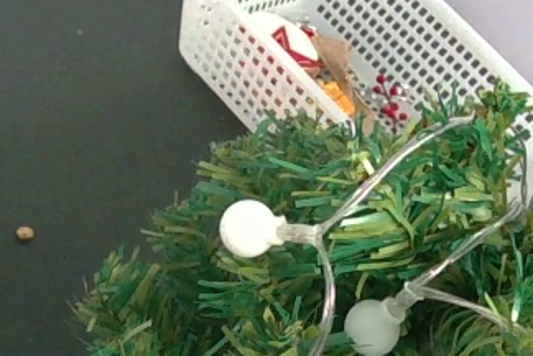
Input: Planning a pinch grasp on the white bulb at pixel 250,224: how wide is it?
Output: 1.5cm.
